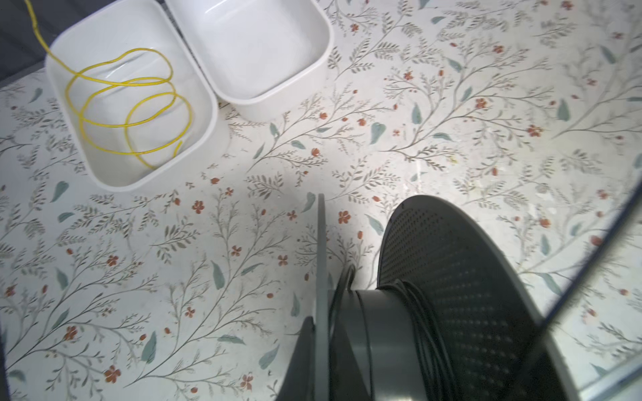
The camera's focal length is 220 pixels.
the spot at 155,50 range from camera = 33.6 centimetres
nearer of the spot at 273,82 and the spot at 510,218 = the spot at 510,218
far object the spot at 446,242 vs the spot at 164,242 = the spot at 164,242
